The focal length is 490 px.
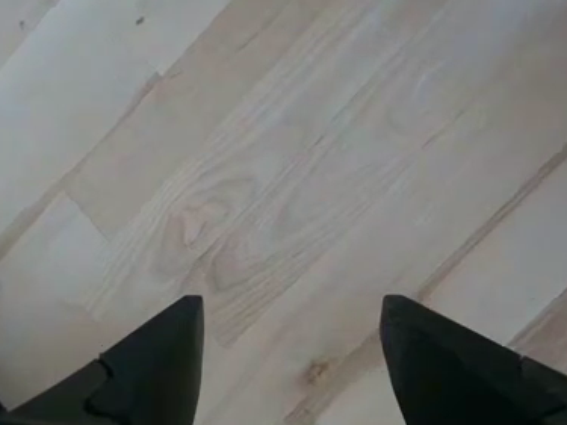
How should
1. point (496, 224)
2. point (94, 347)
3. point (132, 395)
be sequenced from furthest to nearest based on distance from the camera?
point (94, 347), point (496, 224), point (132, 395)

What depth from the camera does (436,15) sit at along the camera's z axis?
0.890 feet

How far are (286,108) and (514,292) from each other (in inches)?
5.99

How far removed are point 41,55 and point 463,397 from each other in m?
0.324

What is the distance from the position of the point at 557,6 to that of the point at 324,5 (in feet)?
0.389

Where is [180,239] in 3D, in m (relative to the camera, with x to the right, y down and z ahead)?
(-0.059, 0.016, 0.277)

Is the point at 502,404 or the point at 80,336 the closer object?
the point at 502,404

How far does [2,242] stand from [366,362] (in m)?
0.231

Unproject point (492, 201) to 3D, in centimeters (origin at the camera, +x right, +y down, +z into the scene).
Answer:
(10.5, -0.5, 25.4)

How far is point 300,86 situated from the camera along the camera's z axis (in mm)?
278

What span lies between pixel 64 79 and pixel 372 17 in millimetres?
190

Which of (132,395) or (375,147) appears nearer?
(132,395)

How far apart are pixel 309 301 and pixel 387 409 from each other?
6.7 cm

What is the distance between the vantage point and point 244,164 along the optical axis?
27.7 centimetres

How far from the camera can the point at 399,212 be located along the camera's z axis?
0.854 ft

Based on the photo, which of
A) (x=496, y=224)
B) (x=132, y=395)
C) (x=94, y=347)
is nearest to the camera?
(x=132, y=395)

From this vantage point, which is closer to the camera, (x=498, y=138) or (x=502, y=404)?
(x=502, y=404)

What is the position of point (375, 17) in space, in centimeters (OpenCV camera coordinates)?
(5.0, -10.6, 27.6)

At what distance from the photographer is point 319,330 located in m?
0.258

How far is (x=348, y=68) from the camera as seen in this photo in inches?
10.82

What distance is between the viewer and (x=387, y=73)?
27.1 cm

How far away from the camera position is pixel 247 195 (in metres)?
0.274

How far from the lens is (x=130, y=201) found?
0.935 feet
